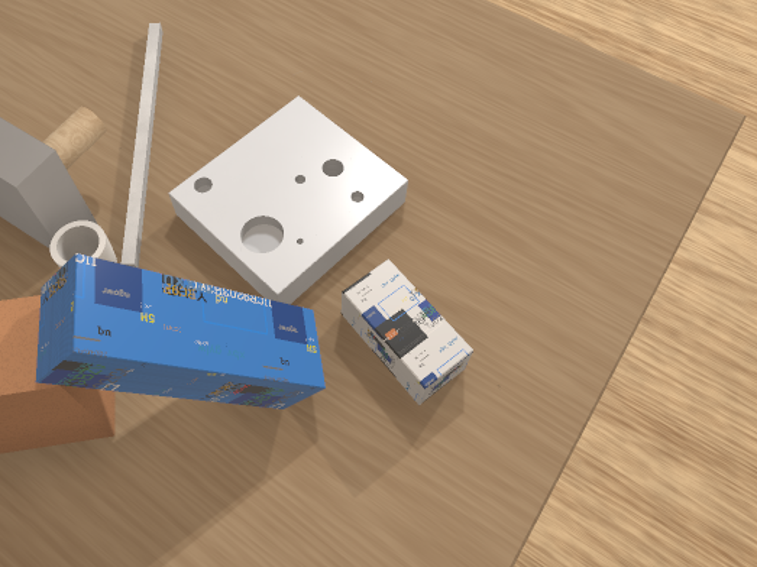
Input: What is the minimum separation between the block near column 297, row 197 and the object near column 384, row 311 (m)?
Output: 0.031
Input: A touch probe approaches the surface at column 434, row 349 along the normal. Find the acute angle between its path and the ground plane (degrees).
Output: 90
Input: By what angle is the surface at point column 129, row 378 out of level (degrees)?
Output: 90
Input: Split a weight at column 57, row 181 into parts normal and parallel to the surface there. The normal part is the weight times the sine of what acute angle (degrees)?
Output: 0
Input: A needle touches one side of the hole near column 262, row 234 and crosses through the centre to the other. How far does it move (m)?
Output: 0.030
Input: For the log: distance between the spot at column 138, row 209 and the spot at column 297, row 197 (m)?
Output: 0.121
